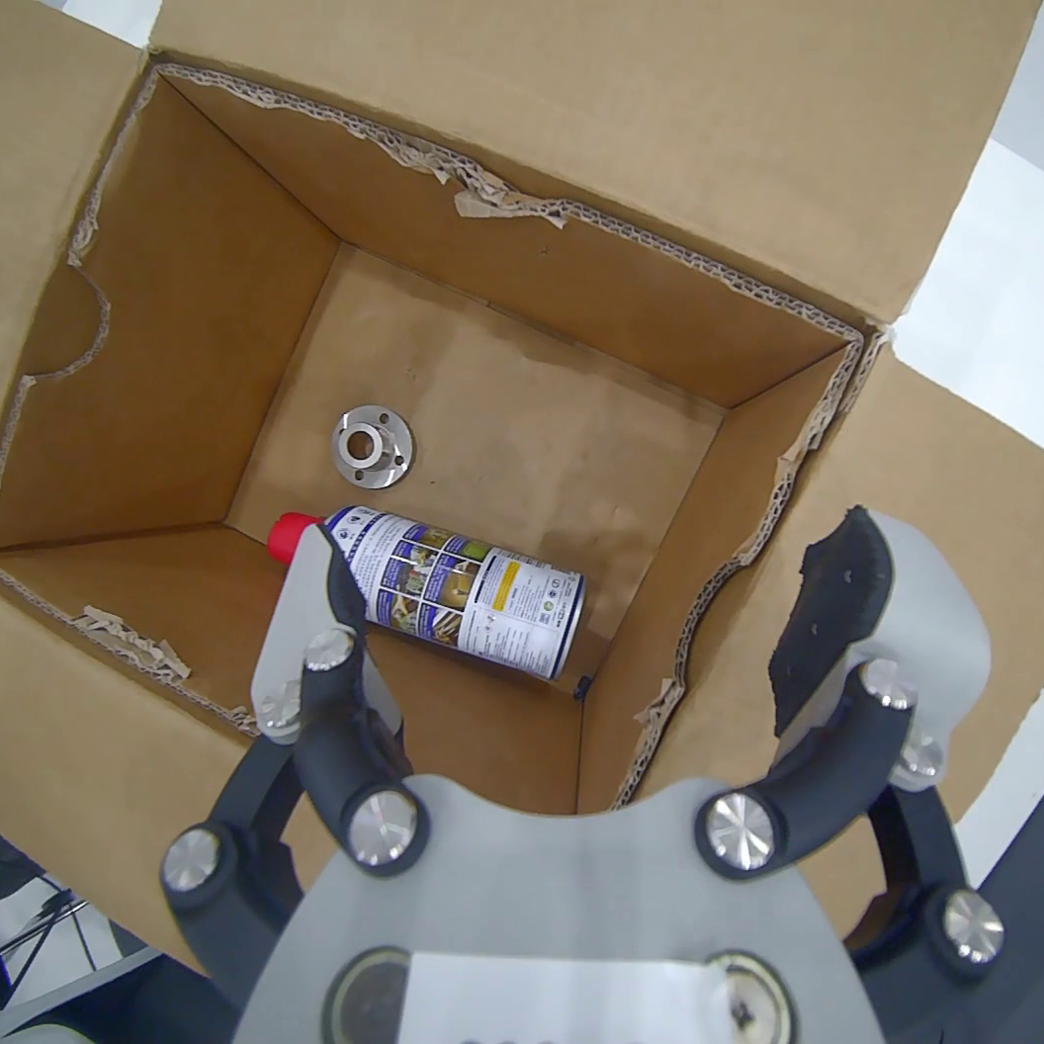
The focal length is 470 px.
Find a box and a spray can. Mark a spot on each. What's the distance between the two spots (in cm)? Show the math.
Box: at (601, 128), depth ≈ 14.7 cm
Spray can: at (466, 592), depth ≈ 25.8 cm
Offset in the image plane ≈ 18.4 cm
Depth offset = 25.8 − 14.7 = 11.1 cm
Distance = √(offset in the image plane² + depth offset²) = √(18.4² + 11.1²) = 21.5 cm
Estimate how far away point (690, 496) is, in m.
0.29
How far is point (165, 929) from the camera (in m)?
0.18
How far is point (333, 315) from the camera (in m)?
0.32
